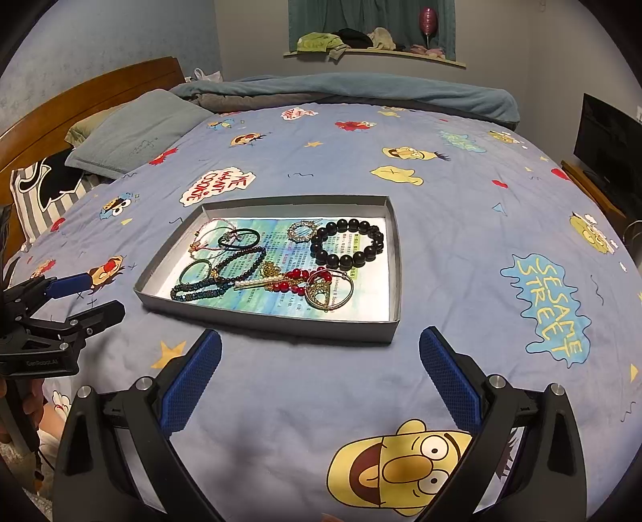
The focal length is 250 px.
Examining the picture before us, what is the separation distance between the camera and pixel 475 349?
0.181 metres

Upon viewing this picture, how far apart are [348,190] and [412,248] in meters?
0.165

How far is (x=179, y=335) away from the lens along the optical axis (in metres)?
0.225

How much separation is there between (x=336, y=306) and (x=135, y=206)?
52.7 centimetres

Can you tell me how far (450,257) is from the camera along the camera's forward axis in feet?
0.861

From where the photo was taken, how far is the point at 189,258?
31.3cm

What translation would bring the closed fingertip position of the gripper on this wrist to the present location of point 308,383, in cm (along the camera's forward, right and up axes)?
(5.3, -0.9, -6.0)

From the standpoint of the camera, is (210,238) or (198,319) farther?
(210,238)

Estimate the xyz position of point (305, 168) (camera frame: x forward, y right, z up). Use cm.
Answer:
(47.4, -2.5, 19.1)

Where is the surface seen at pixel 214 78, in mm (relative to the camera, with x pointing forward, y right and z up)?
(1494, -853, 1533)

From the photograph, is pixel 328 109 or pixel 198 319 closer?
pixel 198 319

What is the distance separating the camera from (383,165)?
1.491 ft

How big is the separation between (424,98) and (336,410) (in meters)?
1.178

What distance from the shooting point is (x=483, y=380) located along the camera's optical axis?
0.212ft

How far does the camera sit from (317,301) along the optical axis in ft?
0.791

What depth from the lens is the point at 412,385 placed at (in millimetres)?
168

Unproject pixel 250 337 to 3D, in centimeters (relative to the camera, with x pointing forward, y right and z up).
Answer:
(21.9, -6.2, -6.9)

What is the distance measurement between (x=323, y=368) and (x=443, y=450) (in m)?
0.123

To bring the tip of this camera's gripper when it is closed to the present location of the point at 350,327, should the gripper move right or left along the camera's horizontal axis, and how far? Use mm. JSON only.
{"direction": "right", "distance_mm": 25}

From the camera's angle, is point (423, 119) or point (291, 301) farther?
point (423, 119)

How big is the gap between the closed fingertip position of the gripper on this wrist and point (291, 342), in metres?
0.092

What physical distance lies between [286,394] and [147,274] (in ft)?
0.753

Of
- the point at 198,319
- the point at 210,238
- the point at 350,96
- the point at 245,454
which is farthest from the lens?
the point at 350,96

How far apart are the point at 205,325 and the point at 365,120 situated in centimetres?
80.2

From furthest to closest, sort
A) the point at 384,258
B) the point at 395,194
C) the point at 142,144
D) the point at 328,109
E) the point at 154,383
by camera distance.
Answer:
the point at 328,109, the point at 142,144, the point at 395,194, the point at 384,258, the point at 154,383

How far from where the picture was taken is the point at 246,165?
20.49 inches

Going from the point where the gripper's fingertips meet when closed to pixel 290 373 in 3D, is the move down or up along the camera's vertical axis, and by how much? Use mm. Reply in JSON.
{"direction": "down", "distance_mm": 55}
